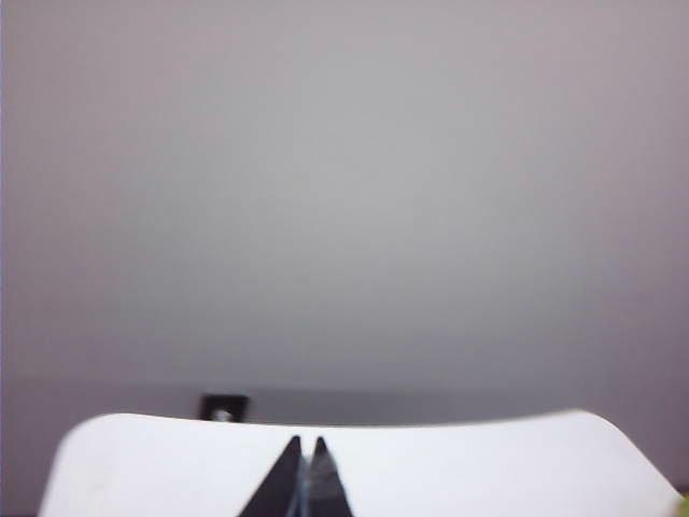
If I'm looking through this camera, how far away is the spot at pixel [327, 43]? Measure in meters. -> 0.669 m
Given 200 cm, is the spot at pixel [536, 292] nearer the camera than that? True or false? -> true
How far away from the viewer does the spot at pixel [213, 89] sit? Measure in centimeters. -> 66.2 cm
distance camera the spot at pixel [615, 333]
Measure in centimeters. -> 112.3 cm
